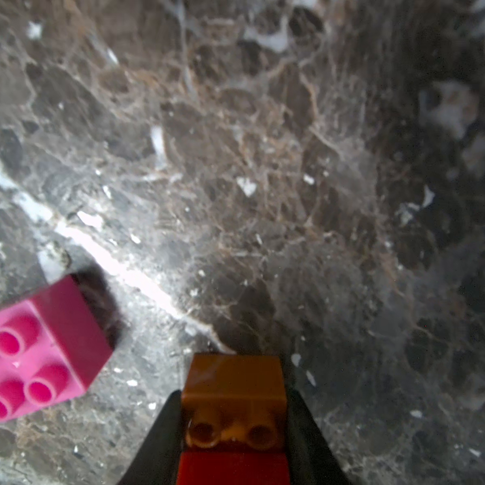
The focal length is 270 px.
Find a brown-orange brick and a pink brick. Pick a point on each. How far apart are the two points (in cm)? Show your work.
Brown-orange brick: pixel (234, 377), depth: about 8.8 cm
Pink brick: pixel (30, 356), depth: about 8.1 cm
Difference across the image: about 6.2 cm
Depth difference = 8.8 - 8.1 = 0.7 cm
Total distance = sqrt(difference across the image^2 + depth difference^2) = sqrt(6.2^2 + 0.7^2) = 6.2 cm
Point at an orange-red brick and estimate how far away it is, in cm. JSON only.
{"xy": [234, 468], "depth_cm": 7.8}
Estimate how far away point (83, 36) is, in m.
0.075
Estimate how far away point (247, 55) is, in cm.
7.4
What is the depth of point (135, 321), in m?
0.098
